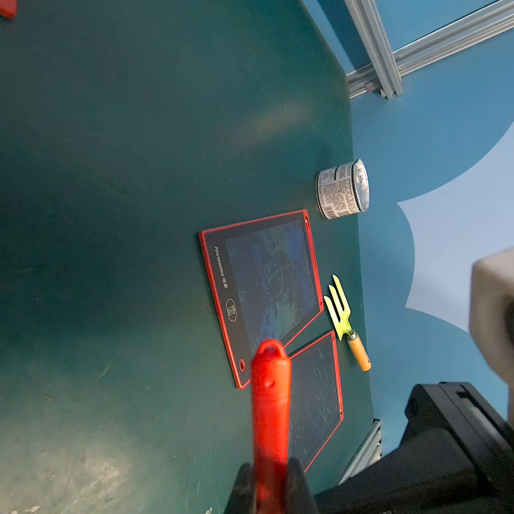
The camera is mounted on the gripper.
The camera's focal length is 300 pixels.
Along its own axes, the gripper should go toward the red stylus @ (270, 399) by 0.0 cm to the right and 3.1 cm up.
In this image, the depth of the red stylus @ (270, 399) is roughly 7.8 cm.
